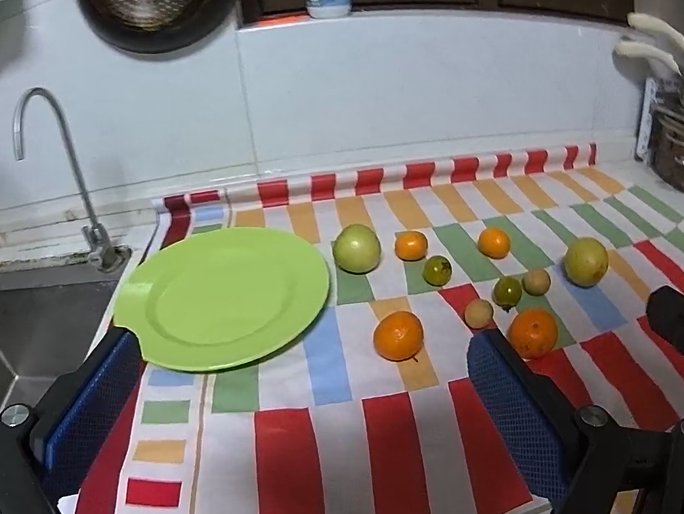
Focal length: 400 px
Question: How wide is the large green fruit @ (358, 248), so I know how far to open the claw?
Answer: 1.9in

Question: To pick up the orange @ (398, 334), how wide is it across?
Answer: 1.5in

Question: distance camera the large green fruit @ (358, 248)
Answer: 15.6in

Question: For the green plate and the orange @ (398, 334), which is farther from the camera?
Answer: the green plate

